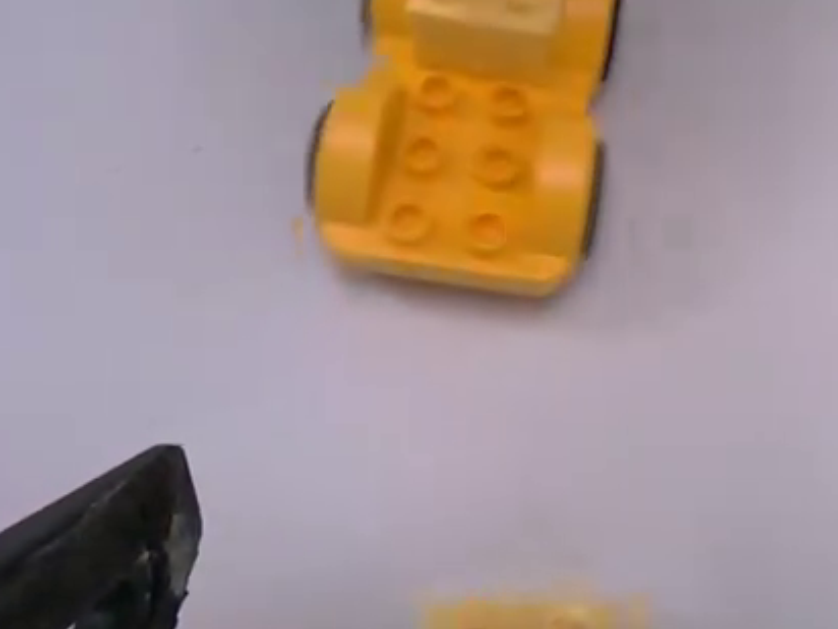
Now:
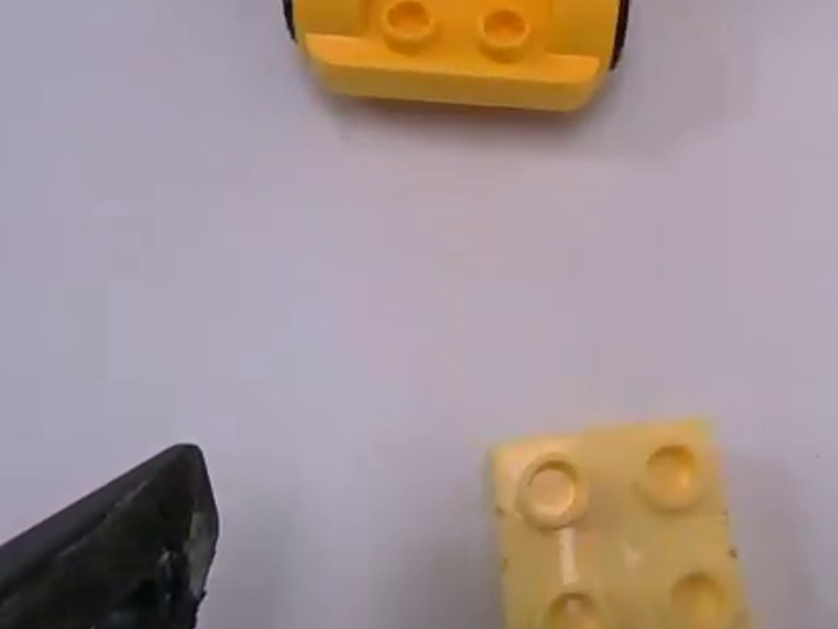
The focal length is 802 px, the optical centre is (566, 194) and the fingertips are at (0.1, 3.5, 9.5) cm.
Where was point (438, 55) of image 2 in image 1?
[430, 250]
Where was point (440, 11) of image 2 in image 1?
[435, 211]
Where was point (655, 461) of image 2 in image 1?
out of view
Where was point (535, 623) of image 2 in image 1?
out of view
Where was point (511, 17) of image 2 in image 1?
[494, 220]
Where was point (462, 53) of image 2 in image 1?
[450, 250]
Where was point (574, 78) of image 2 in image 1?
[544, 275]
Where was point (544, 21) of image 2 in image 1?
[521, 225]
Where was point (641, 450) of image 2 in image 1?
[547, 626]
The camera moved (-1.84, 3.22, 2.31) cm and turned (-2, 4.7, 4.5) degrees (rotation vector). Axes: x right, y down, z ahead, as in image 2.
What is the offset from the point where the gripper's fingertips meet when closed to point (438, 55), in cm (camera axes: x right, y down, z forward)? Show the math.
Match in image 1: (430, 250)
Lens distortion: small
Corrected for the turn = (430, 250) rotated by (2, -4.7, -4.5) degrees = (365, 236)
Parallax in y = 236 - 55 = 181 px
Pixels from centre = 236 - 194 = 42 px
Depth = (focal length * move down - pixels from centre * move ahead) / parallax = (802 * 3.22 - 42 * 2.31) / 181 = (2582.44 - 97.02) / 181 = 2485.42 / 181 = 13.7 cm
Right of the camera = (x - centre x) * depth / focal length = (438 - 566) * 13.7 / 802 = -2.2 cm
Down from the camera = (y - centre y) * depth / focal length = (55 - 194) * 13.7 / 802 = -2.4 cm
From the fingertips = (right, down, depth) - fingertips = (-2.2, -2.4, 13.7) - (0.1, 3.5, 9.5) = (-2.3, -5.9, 4.2) cm
Would the fingertips close on that exact spot? no
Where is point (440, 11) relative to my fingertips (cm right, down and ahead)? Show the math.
Match in image 1: (435, 211)
Lens distortion: small
Corrected for the turn = (435, 211) rotated by (2, -4.7, -4.5) degrees = (367, 196)
Parallax in y = 196 - 11 = 185 px
Pixels from centre = 196 - 194 = 2 px
Depth = (focal length * move down - pixels from centre * move ahead) / parallax = (802 * 3.22 - 2 * 2.31) / 185 = (2582.44 - 4.62) / 185 = 2577.82 / 185 = 13.9 cm
Right of the camera = (x - centre x) * depth / focal length = (440 - 566) * 13.9 / 802 = -2.2 cm
Down from the camera = (y - centre y) * depth / focal length = (11 - 194) * 13.9 / 802 = -3.2 cm
From the fingertips = (right, down, depth) - fingertips = (-2.2, -3.2, 13.9) - (0.1, 3.5, 9.5) = (-2.3, -6.7, 4.4) cm
Would the fingertips close on that exact spot? no
